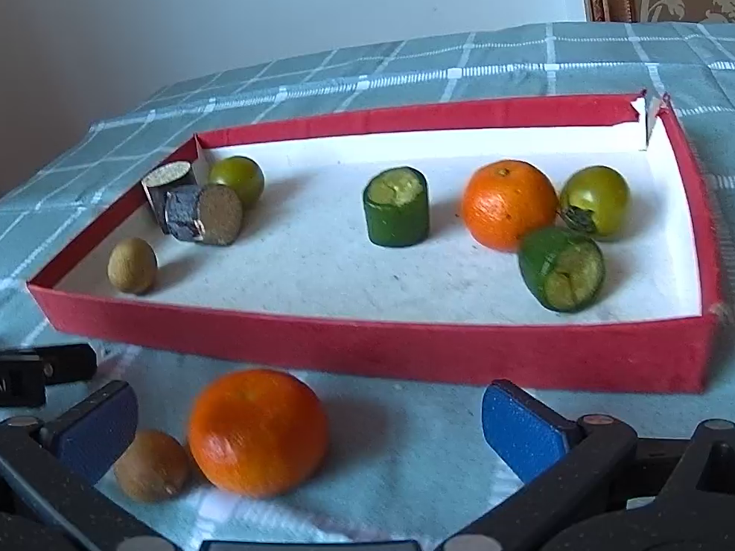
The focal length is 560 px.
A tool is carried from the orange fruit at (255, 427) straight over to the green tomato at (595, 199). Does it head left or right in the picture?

Right

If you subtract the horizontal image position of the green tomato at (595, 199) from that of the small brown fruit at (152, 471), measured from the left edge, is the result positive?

No

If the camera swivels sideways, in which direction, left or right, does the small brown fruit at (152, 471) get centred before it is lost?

Left

